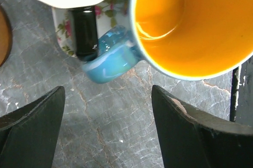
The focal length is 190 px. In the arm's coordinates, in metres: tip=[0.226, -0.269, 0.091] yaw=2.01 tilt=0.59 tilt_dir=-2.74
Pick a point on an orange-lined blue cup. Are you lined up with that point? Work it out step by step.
Orange-lined blue cup: pixel (203, 15)
Spot straight below the gripper: (106, 63)
Error right in the picture ≈ 0.082 m
Error up in the picture ≈ 0.057 m
Picture right, in the arm's axes = (cos(yaw), sin(yaw)) = (cos(2.01), sin(2.01)) = (-0.425, 0.905)
Picture up, in the arm's axes = (-sin(yaw), cos(yaw)) = (-0.905, -0.425)
Move = error right · picture right + error up · picture up = 0.082 · (-0.425, 0.905) + 0.057 · (-0.905, -0.425) = (-0.086, 0.050) m
Target = tip + move = (0.226, -0.269) + (-0.086, 0.050) = (0.140, -0.219) m
Distance to move = √((-0.086)² + 0.050²) = 0.099 m
Lined up (within 0.02 m)? 0.099 ≥ 0.02, so no
